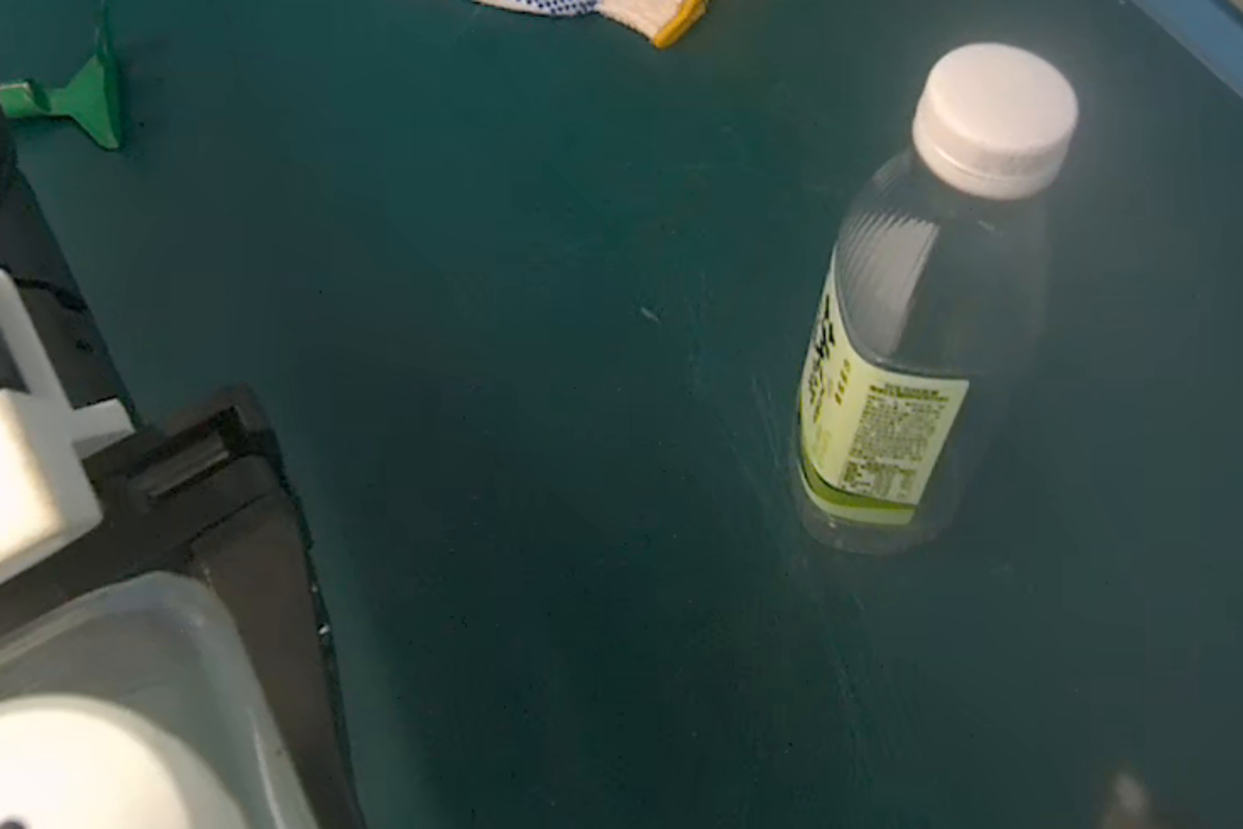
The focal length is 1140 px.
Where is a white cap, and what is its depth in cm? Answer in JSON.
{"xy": [995, 117], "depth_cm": 30.9}
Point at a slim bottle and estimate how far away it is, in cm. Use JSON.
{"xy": [927, 335], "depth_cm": 34.5}
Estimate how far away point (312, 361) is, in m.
0.507
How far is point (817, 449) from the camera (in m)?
0.408
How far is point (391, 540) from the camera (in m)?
0.452
